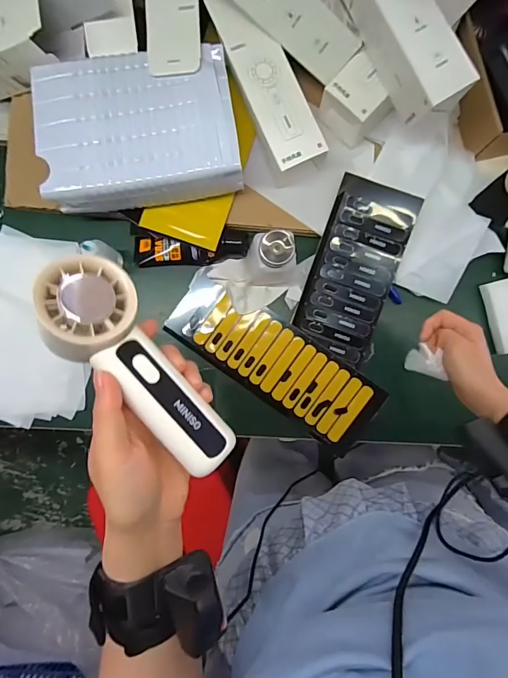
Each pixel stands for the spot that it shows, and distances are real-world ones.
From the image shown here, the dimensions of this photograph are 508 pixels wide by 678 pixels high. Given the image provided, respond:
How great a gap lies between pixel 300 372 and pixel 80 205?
1.205 feet

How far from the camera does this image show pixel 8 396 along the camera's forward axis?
55.6cm

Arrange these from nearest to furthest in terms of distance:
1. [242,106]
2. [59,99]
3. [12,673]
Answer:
[59,99] < [242,106] < [12,673]

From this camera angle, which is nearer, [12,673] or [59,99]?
[59,99]

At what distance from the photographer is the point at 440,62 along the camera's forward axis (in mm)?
422

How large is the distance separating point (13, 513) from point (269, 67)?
1397 mm

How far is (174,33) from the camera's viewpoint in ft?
1.548

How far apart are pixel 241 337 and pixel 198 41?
1.201ft

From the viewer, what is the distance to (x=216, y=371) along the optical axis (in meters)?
0.567

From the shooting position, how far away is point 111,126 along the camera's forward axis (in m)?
0.465

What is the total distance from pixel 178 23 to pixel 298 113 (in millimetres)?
176

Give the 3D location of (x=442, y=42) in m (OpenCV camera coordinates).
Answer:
(0.201, -0.315, 0.422)

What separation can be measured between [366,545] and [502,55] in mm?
615

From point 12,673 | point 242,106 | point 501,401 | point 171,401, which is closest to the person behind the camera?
point 171,401

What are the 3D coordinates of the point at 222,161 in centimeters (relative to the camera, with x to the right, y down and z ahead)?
(-3.7, -20.7, 46.4)

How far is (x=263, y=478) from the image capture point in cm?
66.2

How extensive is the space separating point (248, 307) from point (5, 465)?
1.139 m

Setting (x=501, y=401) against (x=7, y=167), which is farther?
(x=7, y=167)

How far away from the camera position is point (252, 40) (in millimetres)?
477

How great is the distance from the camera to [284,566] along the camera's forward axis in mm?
407

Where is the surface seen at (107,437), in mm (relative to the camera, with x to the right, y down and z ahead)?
(-85, 57, 230)

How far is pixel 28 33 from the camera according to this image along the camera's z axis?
1.464ft

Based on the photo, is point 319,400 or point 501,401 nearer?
point 501,401
